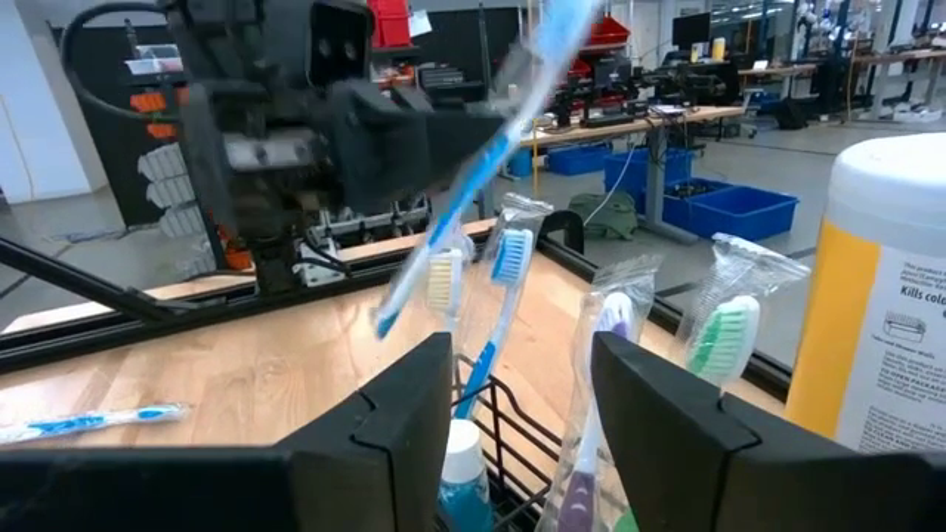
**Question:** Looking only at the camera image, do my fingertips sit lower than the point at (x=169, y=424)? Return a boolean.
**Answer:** false

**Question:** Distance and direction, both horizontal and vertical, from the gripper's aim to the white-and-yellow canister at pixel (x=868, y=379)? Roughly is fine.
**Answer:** right: 15 centimetres; down: 6 centimetres

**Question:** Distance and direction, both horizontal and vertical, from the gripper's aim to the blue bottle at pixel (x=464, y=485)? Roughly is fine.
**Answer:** left: 2 centimetres; down: 12 centimetres

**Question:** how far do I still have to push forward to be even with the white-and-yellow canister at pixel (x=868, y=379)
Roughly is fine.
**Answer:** 7 centimetres

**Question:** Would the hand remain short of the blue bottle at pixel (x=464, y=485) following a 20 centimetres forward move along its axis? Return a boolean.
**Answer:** false

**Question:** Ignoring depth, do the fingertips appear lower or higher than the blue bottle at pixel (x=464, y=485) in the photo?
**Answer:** higher

